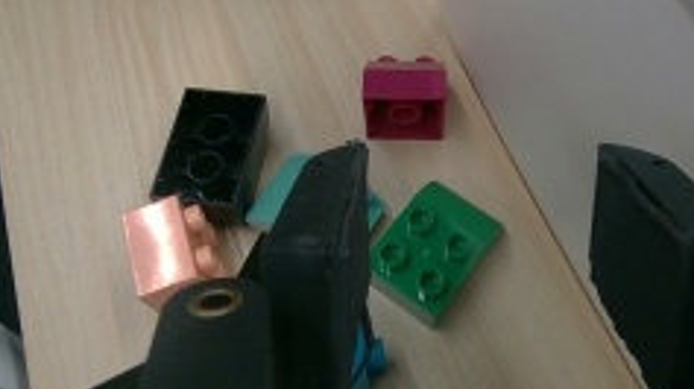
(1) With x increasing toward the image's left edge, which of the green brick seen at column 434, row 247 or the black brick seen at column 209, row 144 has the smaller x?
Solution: the green brick
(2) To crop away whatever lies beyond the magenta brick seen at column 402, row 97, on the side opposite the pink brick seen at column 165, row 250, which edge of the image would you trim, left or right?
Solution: right
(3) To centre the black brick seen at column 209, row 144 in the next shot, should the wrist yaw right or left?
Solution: left
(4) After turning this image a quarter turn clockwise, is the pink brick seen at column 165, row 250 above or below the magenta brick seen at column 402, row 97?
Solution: above
